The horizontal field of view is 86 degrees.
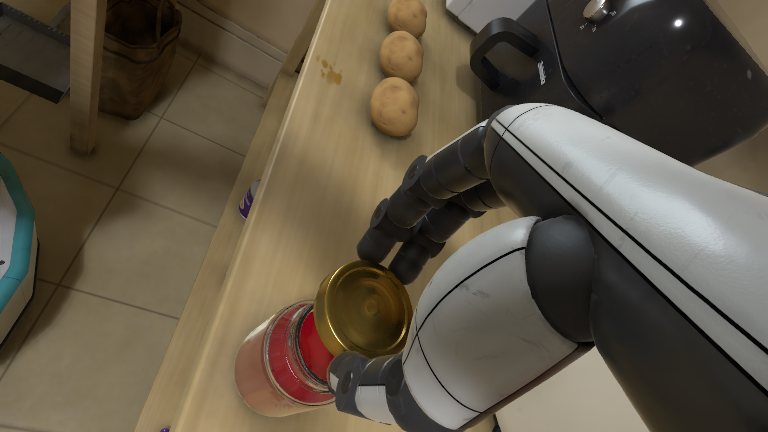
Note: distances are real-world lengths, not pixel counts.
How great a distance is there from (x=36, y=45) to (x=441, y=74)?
4.158 ft

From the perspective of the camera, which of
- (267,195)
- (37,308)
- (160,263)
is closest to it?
(267,195)

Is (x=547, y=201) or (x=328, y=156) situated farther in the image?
(x=328, y=156)

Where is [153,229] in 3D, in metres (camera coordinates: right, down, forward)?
(-0.657, 0.038, 1.177)

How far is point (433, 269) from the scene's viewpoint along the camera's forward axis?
0.480 metres

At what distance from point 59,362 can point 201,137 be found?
761 millimetres

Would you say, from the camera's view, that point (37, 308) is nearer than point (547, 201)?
No

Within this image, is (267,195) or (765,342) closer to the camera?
(765,342)

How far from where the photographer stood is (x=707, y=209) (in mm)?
79

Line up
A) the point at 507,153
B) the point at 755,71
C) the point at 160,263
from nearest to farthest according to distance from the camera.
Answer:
1. the point at 507,153
2. the point at 755,71
3. the point at 160,263

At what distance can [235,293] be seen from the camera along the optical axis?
34.1 centimetres

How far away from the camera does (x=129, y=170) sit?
121.2 cm

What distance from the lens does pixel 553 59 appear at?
21.69 inches

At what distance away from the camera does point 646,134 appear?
0.542 metres

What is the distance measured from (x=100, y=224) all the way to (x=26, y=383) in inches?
15.82

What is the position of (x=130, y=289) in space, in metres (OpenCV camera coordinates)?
(-0.663, 0.192, 1.079)

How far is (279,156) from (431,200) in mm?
251

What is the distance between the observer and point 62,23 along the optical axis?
129.6 centimetres

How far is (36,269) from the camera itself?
0.917 meters

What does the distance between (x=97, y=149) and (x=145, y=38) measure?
0.401m

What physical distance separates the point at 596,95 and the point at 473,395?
0.504 meters

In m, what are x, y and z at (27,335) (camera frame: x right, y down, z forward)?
(-0.800, 0.268, 0.927)

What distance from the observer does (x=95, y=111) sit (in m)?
1.055
